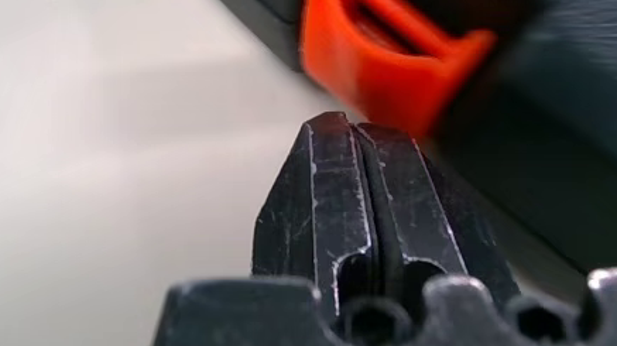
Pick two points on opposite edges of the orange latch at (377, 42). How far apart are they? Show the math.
Physical size ≈ 2.0 cm
Opposite edges: (336, 96), (407, 3)
Size in the image = √((407 − 336)² + (96 − 3)²) = 117 px
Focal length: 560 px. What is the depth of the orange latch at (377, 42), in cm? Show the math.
Depth = focal length × physical size / size in the image = 560 × 2.0 / 117 = 9.6 cm
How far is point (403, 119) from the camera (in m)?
0.090
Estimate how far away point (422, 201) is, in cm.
6.9
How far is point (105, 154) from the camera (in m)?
0.132
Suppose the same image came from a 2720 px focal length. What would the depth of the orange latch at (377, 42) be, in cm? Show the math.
Depth = focal length × physical size / size in the image = 2720 × 2.0 / 117 = 46.5 cm
